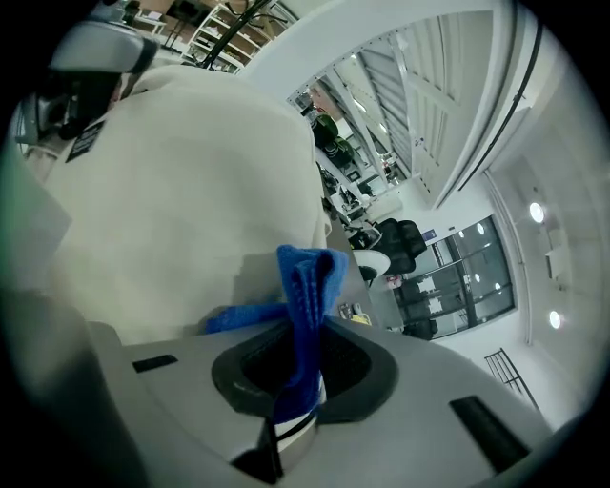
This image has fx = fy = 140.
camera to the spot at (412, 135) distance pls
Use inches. Somewhere near 38.8 inches.
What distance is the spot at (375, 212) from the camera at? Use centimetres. Close to 489.8 centimetres.
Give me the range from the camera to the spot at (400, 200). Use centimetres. Estimated at 442.4 centimetres.
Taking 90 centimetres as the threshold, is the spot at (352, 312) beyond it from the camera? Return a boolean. false
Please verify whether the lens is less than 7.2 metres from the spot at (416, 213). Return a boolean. true
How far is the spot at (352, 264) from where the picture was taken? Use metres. Depth: 0.564 metres.
